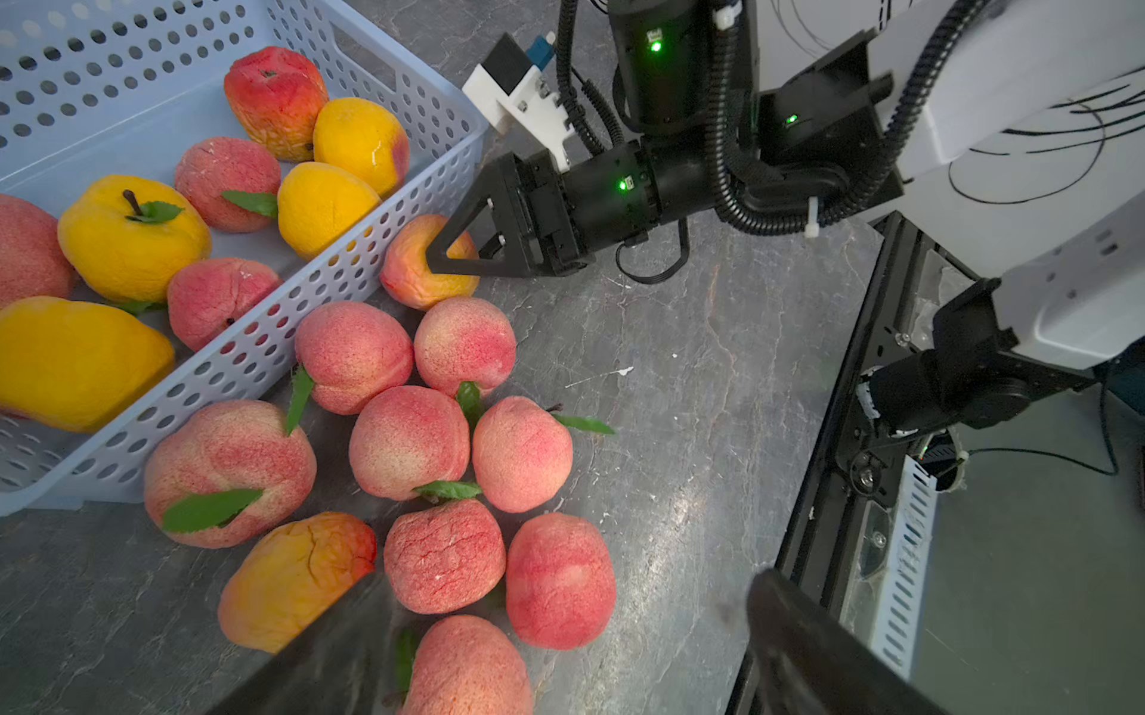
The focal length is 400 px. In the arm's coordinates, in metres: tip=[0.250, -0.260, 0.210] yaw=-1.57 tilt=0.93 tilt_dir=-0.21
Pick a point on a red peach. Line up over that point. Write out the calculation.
Red peach: pixel (216, 289)
Spot straight below the gripper: (495, 570)
Gap right in the picture ≈ -0.180 m
Gap up in the picture ≈ 0.144 m
Picture right, in the arm's axes = (cos(yaw), sin(yaw)) = (cos(-1.57), sin(-1.57)) = (0.001, -1.000)
Picture up, in the arm's axes = (-sin(yaw), cos(yaw)) = (1.000, 0.001)
Move = gap right × picture right + gap up × picture up = -0.180 × (0.001, -1.000) + 0.144 × (1.000, 0.001) = (0.144, 0.180) m
Target = tip + move = (0.250, -0.260) + (0.144, 0.180) = (0.394, -0.080) m
Distance to move = √(0.144² + 0.180²) = 0.231 m
Lined up before the move (within 0.02 m)? 0.231 ≥ 0.02, so no
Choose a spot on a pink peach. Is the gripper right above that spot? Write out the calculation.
Pink peach: pixel (352, 344)
Spot straight below the gripper: (495, 570)
Gap right in the picture ≈ -0.097 m
Gap up in the picture ≈ 0.116 m
Picture right, in the arm's axes = (cos(yaw), sin(yaw)) = (cos(-1.57), sin(-1.57)) = (0.001, -1.000)
Picture up, in the arm's axes = (-sin(yaw), cos(yaw)) = (1.000, 0.001)
Move = gap right × picture right + gap up × picture up = -0.097 × (0.001, -1.000) + 0.116 × (1.000, 0.001) = (0.116, 0.097) m
Target = tip + move = (0.250, -0.260) + (0.116, 0.097) = (0.366, -0.163) m
Distance to move = √(0.116² + 0.097²) = 0.151 m
Lined up (within 0.02 m)? 0.151 ≥ 0.02, so no
